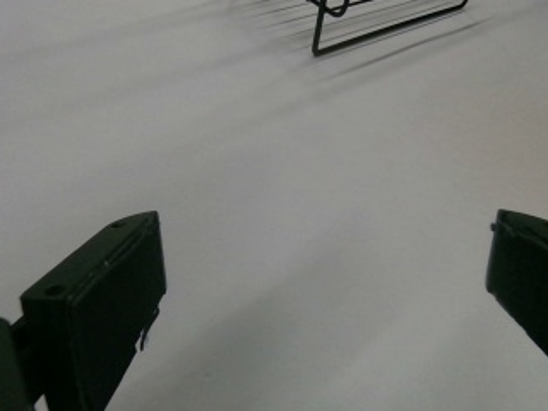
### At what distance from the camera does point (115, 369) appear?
roughly 2.9 inches

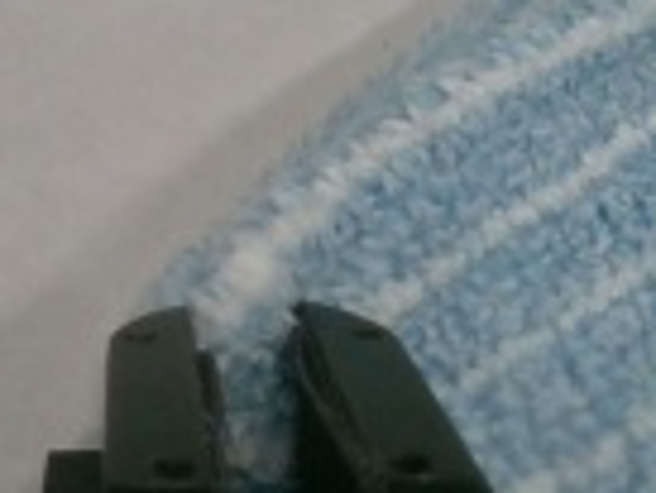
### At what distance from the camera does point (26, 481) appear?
roughly 4.2 inches

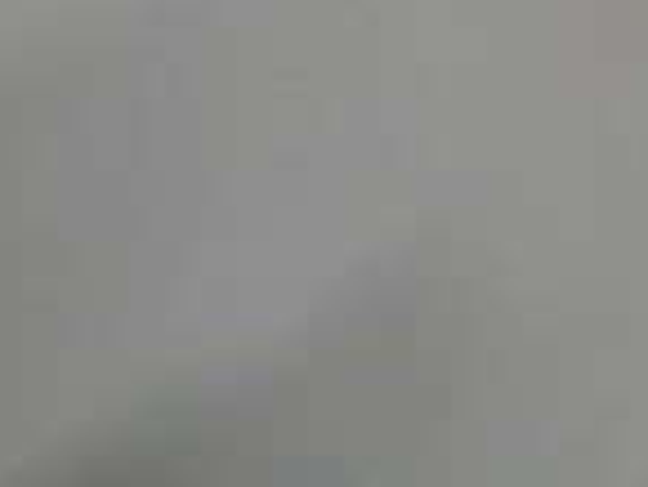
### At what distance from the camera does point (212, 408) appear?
roughly 5.6 inches

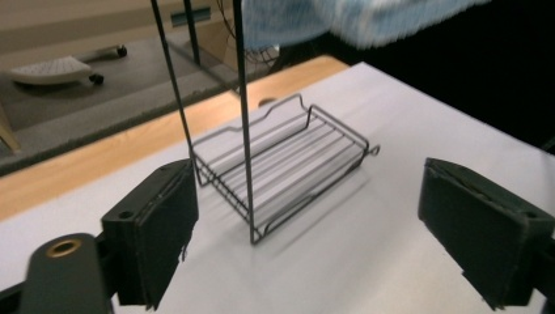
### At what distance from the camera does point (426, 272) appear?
roughly 11.8 inches

